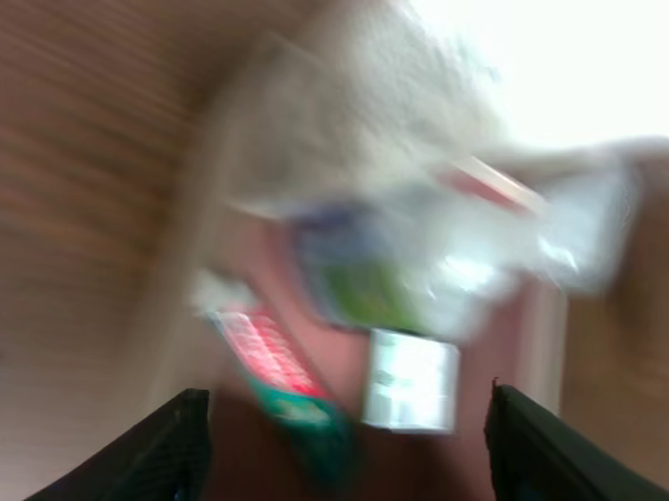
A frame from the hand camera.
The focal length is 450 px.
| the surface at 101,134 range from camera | 22 cm |
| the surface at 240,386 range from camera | 24 cm |
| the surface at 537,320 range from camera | 26 cm |
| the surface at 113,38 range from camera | 23 cm |
